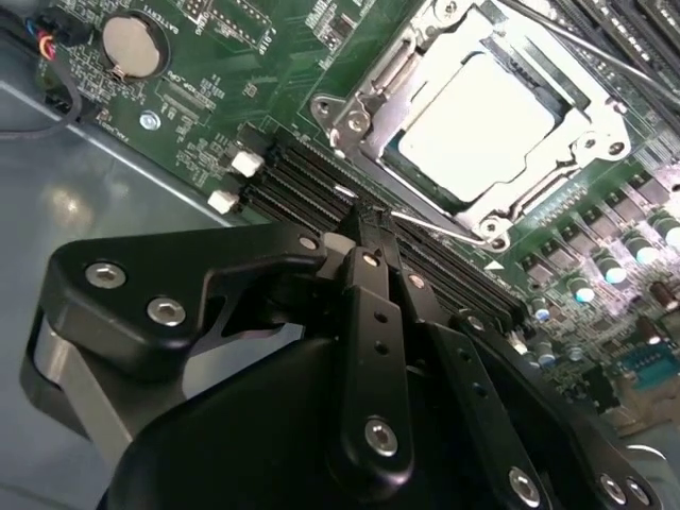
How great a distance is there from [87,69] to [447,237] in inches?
6.21

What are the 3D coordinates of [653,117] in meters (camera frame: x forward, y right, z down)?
(0.147, 0.112, -0.048)

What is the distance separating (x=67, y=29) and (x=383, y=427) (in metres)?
0.159

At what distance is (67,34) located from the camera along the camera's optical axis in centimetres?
13.9

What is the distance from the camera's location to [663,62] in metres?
0.136

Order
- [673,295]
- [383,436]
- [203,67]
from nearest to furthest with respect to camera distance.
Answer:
[383,436], [203,67], [673,295]

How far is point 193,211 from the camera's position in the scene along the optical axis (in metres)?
0.178

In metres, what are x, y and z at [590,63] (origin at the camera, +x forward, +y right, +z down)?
(0.138, 0.084, -0.063)

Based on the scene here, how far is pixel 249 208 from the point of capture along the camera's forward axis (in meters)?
0.183

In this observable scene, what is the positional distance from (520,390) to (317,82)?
119 millimetres

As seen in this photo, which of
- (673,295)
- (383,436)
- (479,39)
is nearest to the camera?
(383,436)

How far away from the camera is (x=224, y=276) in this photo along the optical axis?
8.7cm

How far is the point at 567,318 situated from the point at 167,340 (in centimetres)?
19.7

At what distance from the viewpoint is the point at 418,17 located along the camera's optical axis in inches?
5.21

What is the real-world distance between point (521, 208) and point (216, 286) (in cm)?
12.9

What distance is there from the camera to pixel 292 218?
18.4 cm

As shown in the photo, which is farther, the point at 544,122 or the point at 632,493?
the point at 544,122

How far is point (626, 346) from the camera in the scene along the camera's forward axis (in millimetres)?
211

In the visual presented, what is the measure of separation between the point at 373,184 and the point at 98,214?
0.113 metres

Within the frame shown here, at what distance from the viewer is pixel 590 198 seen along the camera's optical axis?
0.548 ft

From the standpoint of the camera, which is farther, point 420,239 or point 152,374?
point 420,239

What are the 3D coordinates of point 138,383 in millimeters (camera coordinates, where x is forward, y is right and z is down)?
(68, -32, 21)

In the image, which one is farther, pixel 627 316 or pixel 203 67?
pixel 627 316
